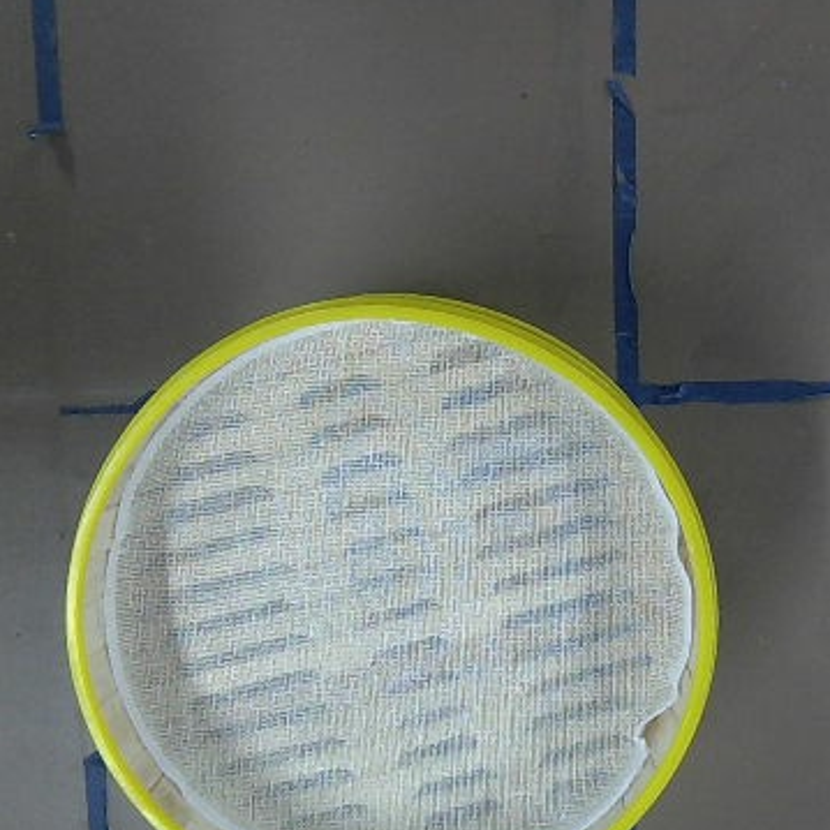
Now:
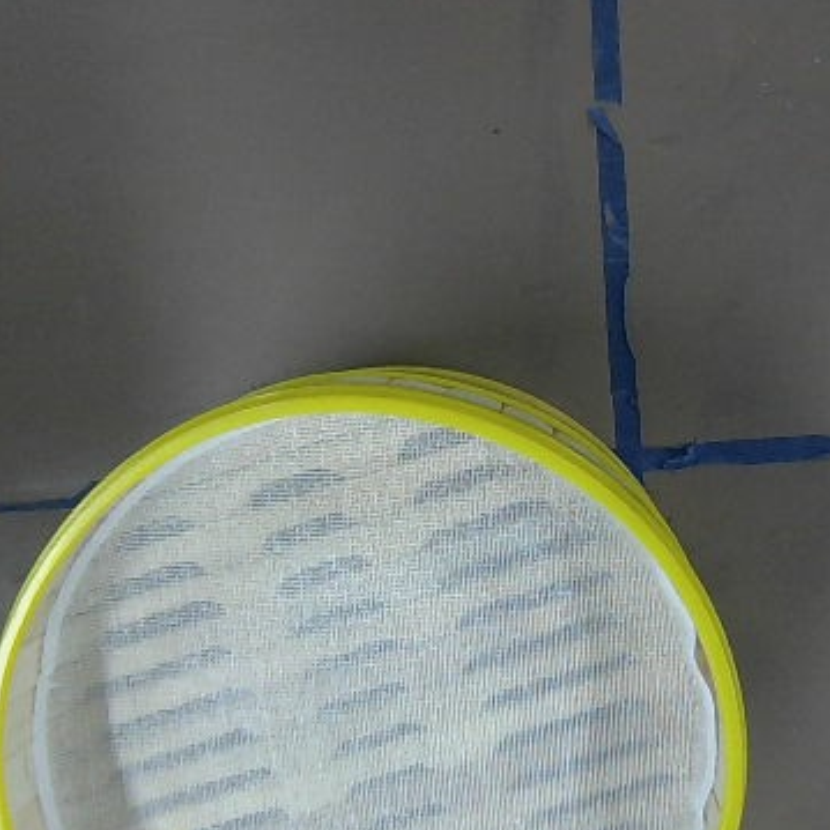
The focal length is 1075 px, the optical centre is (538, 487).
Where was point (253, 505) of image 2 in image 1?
[303, 403]
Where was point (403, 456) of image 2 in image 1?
[435, 367]
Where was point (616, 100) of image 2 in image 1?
[631, 73]
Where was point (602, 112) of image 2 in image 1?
[618, 83]
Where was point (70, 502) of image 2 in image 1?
[132, 406]
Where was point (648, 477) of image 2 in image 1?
[644, 409]
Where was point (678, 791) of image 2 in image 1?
[657, 670]
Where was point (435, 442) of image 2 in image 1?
[462, 357]
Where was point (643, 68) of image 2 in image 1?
[657, 45]
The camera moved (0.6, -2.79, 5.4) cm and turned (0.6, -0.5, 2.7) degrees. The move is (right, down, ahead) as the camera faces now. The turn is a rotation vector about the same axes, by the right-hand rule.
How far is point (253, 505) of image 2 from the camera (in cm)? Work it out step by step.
Match in image 1: (303, 403)
Lens distortion: small
Without the rotation = (303, 403) rotated by (-0.6, 0.5, -2.7) degrees = (310, 425)
Shift in y = 425 - 505 = -80 px
Pixels from centre = 425 - 487 = -62 px
Depth = (focal length · move down - pixels from centre · move ahead) / shift = (1075 · (-2.79) - (-62) · 5.4) / (-80) = (-2999.25 - (-334.8)) / (-80) = -2664.45 / (-80) = 33.3 cm
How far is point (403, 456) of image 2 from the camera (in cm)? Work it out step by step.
Match in image 1: (435, 367)
Lens distortion: small
Without the rotation = (435, 367) rotated by (-0.6, 0.5, -2.7) degrees = (439, 383)
Shift in y = 383 - 456 = -73 px
Pixels from centre = 383 - 487 = -104 px
Depth = (focal length · move down - pixels from centre · move ahead) / shift = (1075 · (-2.79) - (-104) · 5.4) / (-73) = (-2999.25 - (-561.6)) / (-73) = -2437.65 / (-73) = 33.4 cm
